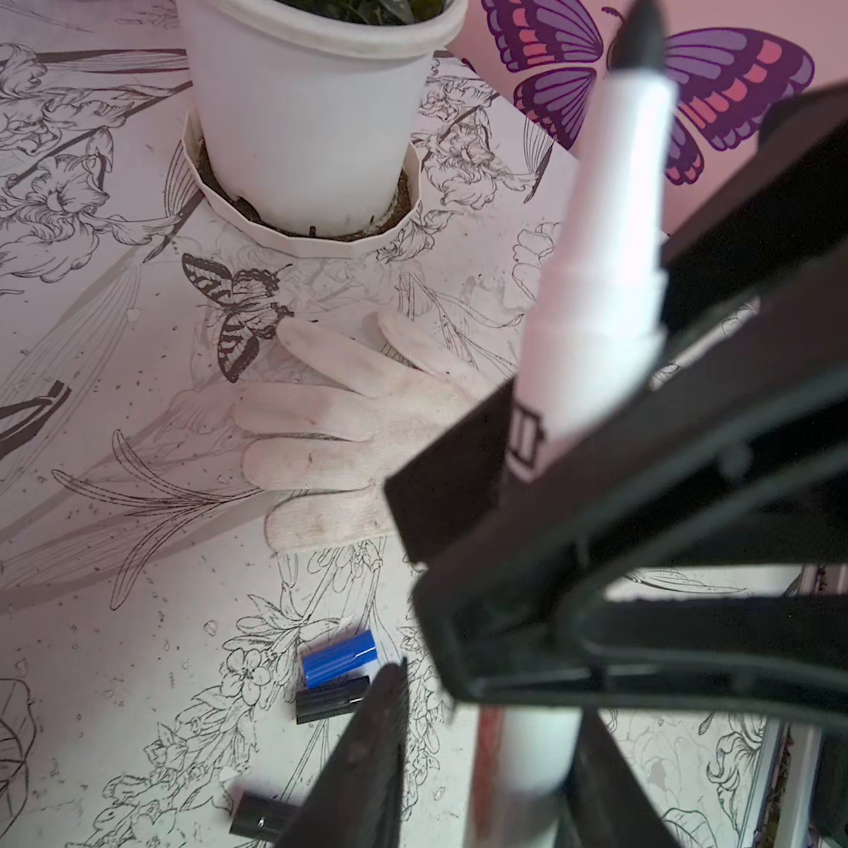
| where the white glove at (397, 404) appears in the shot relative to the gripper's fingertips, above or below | above |
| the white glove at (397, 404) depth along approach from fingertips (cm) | 22 |
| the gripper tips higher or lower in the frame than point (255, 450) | lower |
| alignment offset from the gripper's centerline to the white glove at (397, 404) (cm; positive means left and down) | [5, 5] |
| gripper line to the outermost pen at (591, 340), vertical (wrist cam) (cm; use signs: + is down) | -7 |
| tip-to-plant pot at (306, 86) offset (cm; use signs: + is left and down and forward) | [9, -12, 23] |
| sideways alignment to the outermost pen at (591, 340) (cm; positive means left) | -1 |
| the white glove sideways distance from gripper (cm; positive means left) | 5 |
